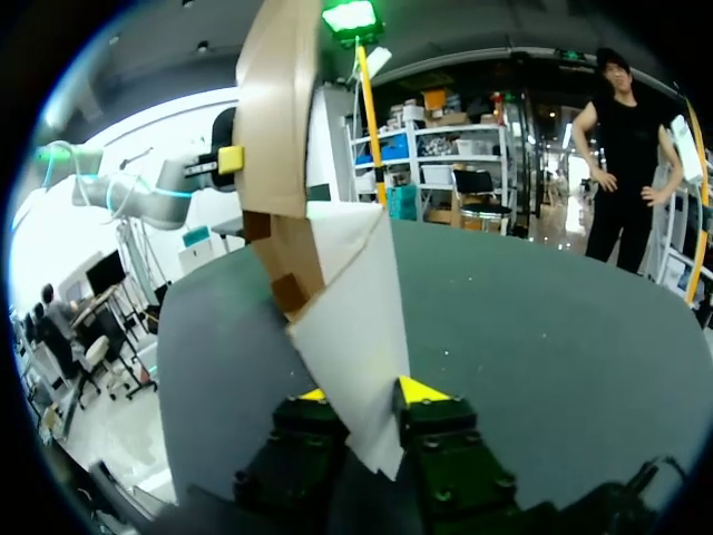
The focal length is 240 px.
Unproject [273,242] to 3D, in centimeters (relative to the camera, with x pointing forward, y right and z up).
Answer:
(27.4, -12.7, 5.6)

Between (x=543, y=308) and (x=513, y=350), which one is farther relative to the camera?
(x=543, y=308)

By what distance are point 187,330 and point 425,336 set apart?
13.86 inches

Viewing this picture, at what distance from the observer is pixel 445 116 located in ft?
6.499

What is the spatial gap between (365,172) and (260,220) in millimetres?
3500

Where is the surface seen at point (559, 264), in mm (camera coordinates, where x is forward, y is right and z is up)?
(327, 344, 40)

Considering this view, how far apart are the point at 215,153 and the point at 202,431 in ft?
0.999

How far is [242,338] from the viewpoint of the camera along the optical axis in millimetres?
256

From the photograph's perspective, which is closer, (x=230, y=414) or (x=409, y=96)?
(x=230, y=414)

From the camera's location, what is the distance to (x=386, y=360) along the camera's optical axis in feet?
0.309

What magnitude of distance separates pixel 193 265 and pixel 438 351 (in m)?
2.854

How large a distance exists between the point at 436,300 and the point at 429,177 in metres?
2.773

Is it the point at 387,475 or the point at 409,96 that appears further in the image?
the point at 409,96

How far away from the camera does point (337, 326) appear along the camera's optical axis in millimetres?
68

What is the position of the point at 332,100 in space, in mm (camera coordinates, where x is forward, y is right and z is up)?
(2783, -640, 2927)

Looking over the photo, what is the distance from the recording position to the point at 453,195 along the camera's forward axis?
7.254 feet

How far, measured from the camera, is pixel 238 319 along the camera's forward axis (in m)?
0.297

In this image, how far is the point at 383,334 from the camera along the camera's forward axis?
0.093 m

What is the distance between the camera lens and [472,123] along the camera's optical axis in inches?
74.05

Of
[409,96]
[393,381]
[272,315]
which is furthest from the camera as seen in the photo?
[409,96]

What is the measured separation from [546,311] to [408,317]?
6.87 inches

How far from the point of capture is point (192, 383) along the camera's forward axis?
0.183 m

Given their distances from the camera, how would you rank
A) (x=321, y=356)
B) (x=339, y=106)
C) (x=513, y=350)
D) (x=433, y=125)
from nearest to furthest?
(x=321, y=356), (x=513, y=350), (x=433, y=125), (x=339, y=106)
